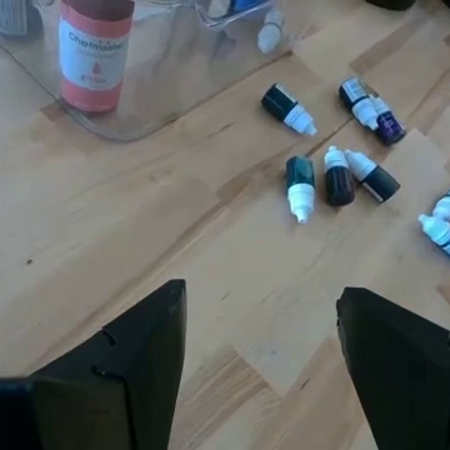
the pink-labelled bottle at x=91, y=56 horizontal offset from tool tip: Left: 3.3 in.
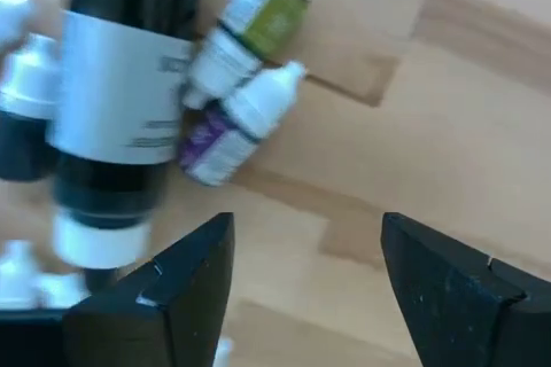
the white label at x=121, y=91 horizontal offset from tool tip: Left: 2.1 in.
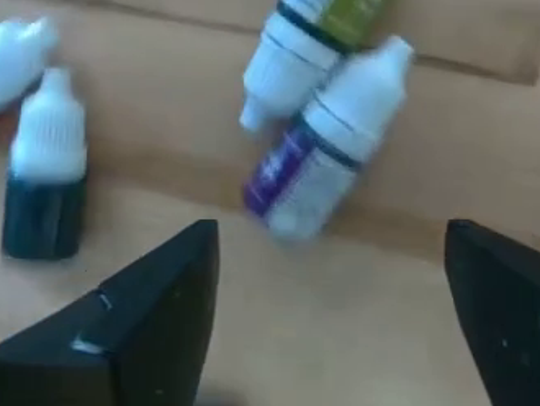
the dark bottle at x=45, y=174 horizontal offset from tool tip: Left: 2.8 in.
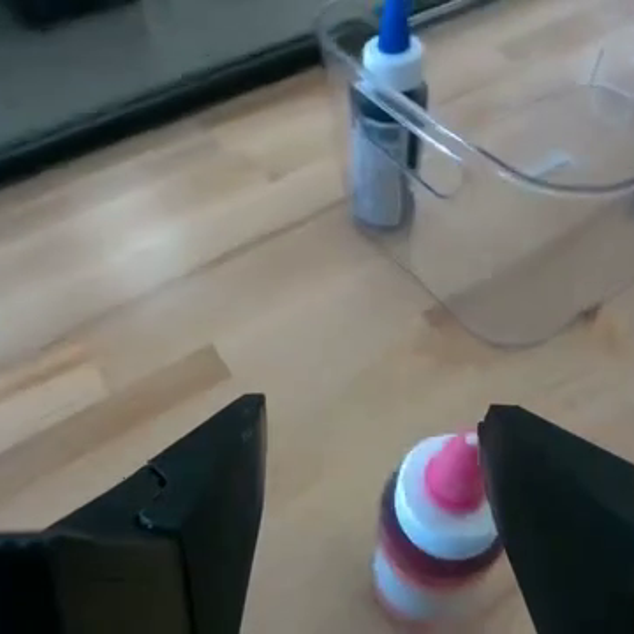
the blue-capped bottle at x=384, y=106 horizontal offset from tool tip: Right: 0.5 in.
